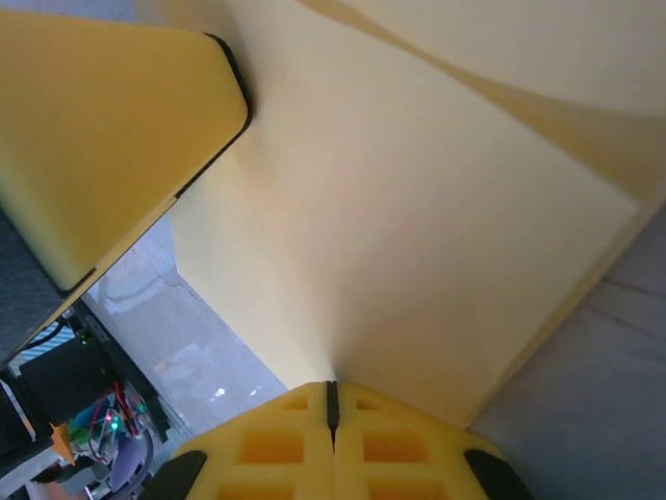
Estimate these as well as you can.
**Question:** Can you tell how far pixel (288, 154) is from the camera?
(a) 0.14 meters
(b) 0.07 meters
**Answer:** b

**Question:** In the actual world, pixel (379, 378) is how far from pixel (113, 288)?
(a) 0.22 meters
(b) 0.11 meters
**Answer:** a

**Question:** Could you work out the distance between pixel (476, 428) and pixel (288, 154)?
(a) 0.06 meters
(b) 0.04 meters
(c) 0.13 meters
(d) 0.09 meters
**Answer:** a

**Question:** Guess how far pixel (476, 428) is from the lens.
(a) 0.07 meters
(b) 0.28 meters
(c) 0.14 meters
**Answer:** a

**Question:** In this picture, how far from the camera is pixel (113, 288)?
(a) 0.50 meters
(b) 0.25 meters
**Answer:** b

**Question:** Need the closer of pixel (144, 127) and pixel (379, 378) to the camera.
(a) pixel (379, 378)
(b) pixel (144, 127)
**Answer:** b

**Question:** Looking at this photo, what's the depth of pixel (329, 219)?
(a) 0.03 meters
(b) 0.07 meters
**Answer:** b

